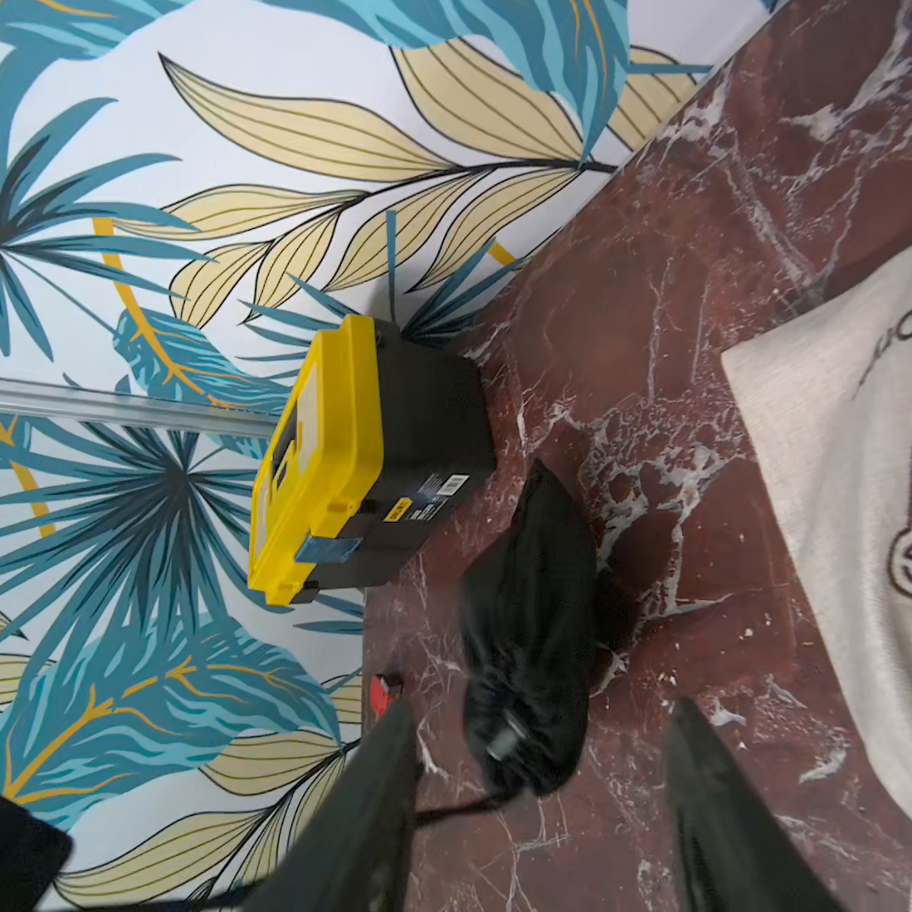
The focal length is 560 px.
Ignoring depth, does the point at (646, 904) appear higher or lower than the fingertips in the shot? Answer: lower
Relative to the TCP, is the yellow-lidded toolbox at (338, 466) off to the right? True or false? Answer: false
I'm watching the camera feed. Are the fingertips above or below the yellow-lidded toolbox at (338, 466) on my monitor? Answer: below
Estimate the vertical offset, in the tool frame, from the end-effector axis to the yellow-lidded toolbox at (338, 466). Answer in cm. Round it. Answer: down by 18
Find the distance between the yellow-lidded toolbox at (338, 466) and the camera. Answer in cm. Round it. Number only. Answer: 50
